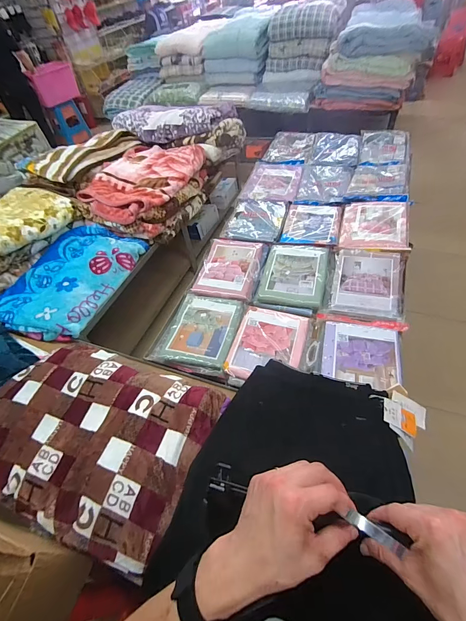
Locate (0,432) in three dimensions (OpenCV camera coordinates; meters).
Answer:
(-0.737, 0.387, 0.992)

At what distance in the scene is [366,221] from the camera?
154.3 cm

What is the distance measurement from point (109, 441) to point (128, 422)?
0.233 feet

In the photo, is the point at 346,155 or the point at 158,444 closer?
the point at 158,444

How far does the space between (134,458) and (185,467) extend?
5.53 inches

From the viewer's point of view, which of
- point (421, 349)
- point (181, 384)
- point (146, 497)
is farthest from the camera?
point (421, 349)

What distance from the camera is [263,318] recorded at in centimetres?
124.1

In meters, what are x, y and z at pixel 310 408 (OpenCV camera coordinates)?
(0.229, 0.289, 0.925)

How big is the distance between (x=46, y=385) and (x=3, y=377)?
28.0 centimetres

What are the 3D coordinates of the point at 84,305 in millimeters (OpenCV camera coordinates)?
(-667, -21, 1407)

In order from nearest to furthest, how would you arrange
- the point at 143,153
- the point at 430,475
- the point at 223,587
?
1. the point at 223,587
2. the point at 430,475
3. the point at 143,153

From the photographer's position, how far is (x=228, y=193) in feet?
8.05

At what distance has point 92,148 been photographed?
1.85 m

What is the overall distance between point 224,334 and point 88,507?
677 mm

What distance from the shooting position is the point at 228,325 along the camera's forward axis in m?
1.25

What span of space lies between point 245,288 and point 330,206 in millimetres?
717

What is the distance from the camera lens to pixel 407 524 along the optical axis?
0.28 metres

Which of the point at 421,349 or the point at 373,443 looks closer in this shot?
the point at 373,443

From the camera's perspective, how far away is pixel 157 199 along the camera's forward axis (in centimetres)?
160.0

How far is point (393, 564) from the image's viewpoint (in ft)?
0.94

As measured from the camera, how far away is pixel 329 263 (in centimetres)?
139.9

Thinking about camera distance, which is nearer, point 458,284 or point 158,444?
point 158,444

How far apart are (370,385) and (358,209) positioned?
39.56 inches
